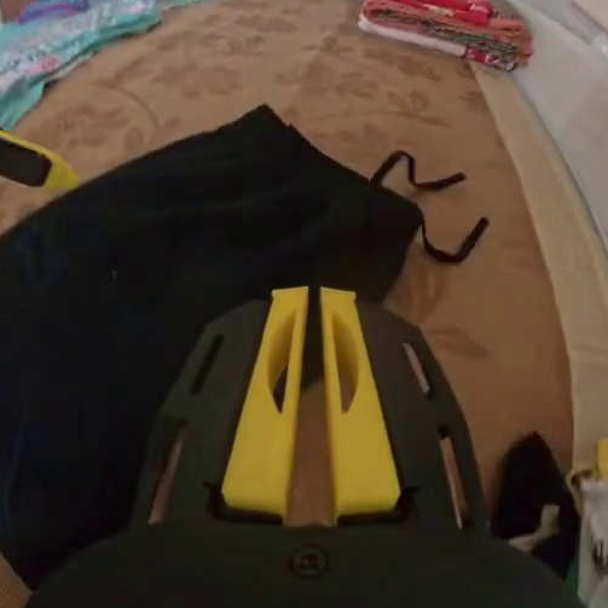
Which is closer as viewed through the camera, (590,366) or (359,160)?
(590,366)

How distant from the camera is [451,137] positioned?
56.6 centimetres

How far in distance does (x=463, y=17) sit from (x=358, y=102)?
607mm

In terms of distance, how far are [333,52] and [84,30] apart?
2.826ft

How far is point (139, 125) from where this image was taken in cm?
51.7

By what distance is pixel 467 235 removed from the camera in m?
0.432

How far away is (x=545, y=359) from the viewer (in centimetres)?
34.2

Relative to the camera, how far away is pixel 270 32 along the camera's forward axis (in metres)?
0.808

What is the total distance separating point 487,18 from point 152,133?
101.5 cm

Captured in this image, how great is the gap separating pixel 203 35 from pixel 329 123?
0.609 metres

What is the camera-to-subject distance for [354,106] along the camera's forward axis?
1.916ft

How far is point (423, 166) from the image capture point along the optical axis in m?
0.504

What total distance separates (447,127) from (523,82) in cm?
56.8

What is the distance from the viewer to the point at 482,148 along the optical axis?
1.844 ft

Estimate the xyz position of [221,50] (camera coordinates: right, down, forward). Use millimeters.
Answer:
(-211, -646, 716)

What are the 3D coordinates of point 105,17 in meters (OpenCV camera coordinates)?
(-0.743, -1.062, 0.871)

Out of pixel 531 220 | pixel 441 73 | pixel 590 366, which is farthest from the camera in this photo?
pixel 441 73

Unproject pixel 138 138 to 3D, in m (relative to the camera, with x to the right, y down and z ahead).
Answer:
(-0.279, -0.276, 0.496)

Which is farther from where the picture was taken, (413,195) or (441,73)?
(441,73)

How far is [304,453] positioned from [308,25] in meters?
1.160

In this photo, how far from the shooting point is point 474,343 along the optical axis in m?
0.346

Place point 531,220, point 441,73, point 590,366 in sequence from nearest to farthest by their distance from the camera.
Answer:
point 590,366 → point 531,220 → point 441,73
